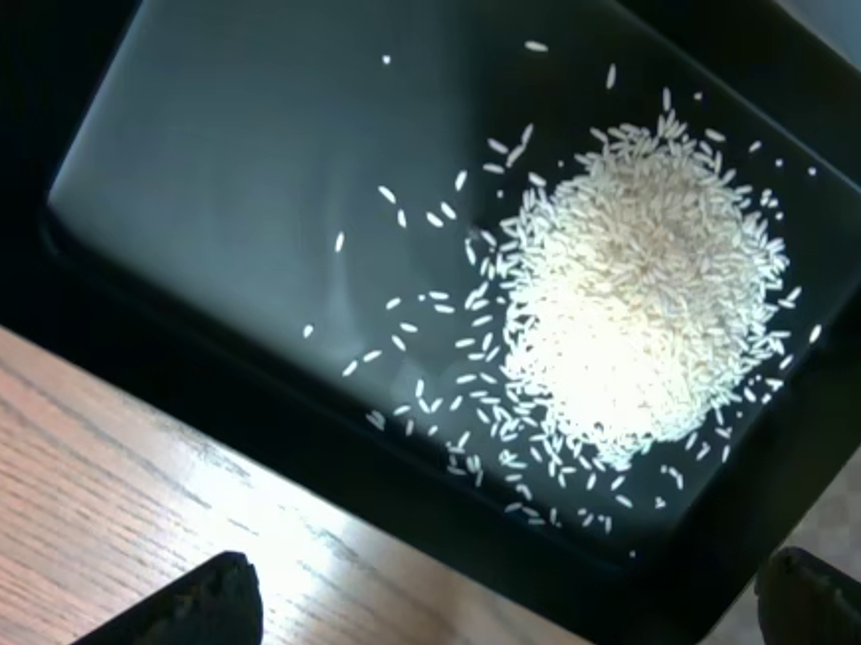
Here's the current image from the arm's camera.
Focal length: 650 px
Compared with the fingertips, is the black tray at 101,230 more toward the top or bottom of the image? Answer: Top
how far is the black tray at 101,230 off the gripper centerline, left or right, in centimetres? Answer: 13.2cm left
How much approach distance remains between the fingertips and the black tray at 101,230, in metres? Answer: About 0.134m
